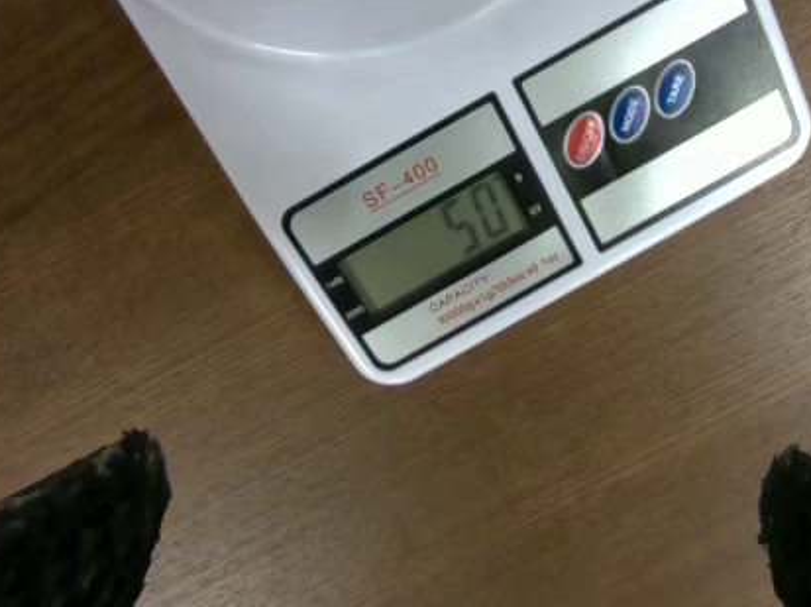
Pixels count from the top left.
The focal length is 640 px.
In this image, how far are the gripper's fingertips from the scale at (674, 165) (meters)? The fingertips are 0.121m from the scale at (674, 165).
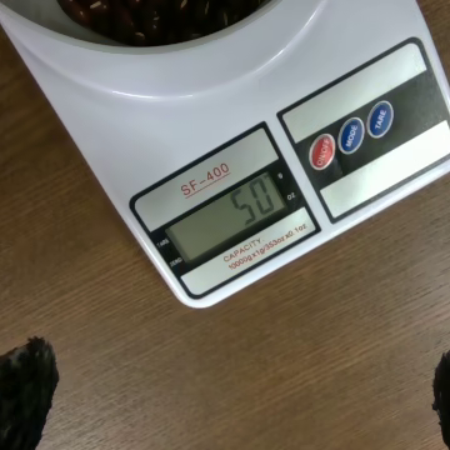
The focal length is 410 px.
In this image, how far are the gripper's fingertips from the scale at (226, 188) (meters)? The fingertips are 0.097m from the scale at (226, 188).
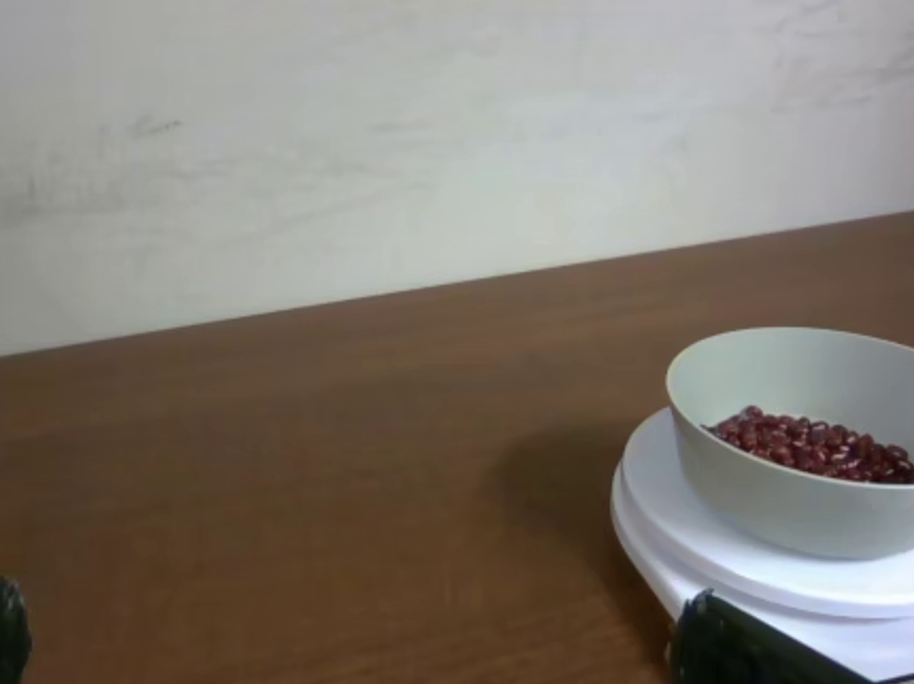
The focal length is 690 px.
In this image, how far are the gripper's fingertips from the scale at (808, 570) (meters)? The fingertips are 0.238m from the scale at (808, 570).
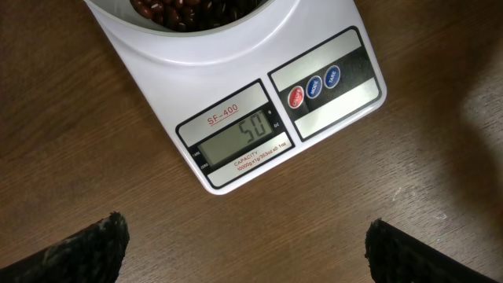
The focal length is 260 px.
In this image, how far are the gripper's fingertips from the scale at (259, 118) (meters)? The fingertips are 0.099m from the scale at (259, 118).
